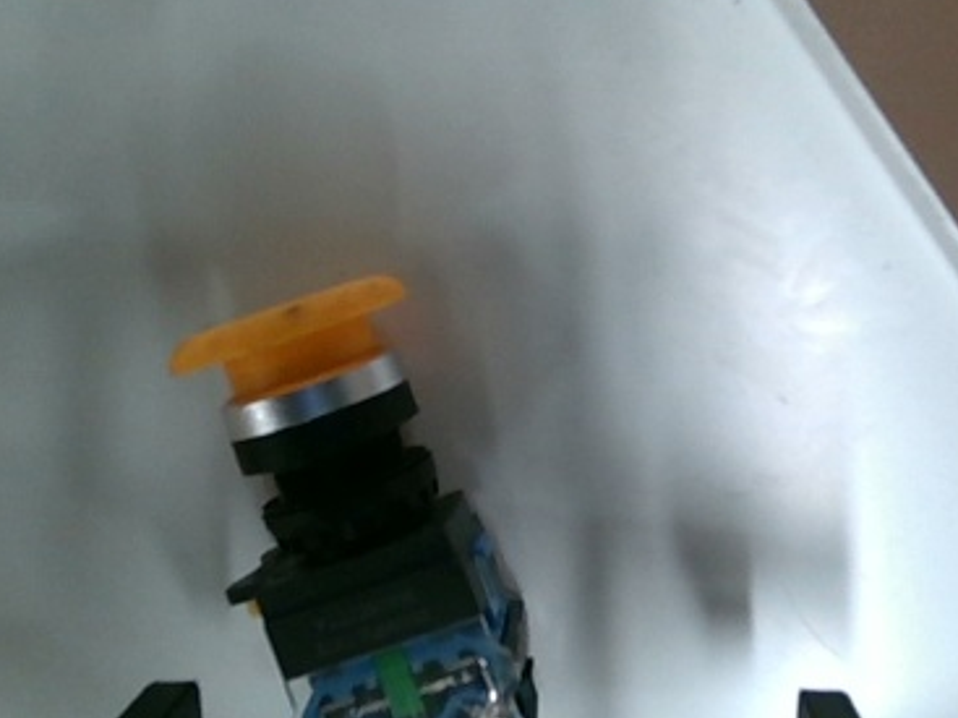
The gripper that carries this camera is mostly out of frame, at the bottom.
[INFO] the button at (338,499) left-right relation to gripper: Left.
